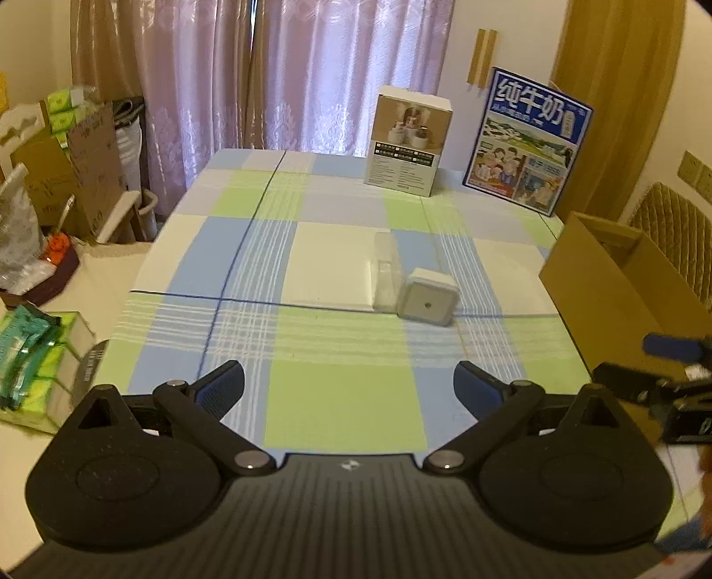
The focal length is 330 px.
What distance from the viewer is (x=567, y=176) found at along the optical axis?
0.565 meters

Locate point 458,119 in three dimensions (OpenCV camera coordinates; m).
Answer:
(0.391, -0.604, 1.062)

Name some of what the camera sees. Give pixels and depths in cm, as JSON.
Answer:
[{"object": "small white rounded-square plastic block", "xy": [427, 303], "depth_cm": 36.6}, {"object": "blue milk poster board", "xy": [530, 143], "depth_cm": 55.7}, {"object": "white-and-brown printed product box", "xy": [407, 143], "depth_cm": 54.1}]

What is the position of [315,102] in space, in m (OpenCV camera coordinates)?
(-0.162, -0.799, 1.296)

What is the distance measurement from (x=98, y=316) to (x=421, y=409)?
733mm

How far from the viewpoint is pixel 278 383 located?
0.985ft

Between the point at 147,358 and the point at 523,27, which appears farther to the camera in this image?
the point at 523,27

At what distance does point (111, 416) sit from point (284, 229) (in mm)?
427

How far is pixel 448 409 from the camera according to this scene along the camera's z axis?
301 millimetres

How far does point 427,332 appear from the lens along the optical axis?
0.373 meters

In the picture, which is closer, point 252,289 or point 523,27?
point 252,289

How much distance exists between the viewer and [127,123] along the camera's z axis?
998 mm

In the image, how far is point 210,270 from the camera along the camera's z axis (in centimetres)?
39.6

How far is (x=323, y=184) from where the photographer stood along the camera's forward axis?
1.948 feet

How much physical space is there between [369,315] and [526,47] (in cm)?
84.3

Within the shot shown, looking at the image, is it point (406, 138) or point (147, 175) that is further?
point (147, 175)

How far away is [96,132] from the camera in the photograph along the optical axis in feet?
2.583

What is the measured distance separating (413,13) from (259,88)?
2.414ft
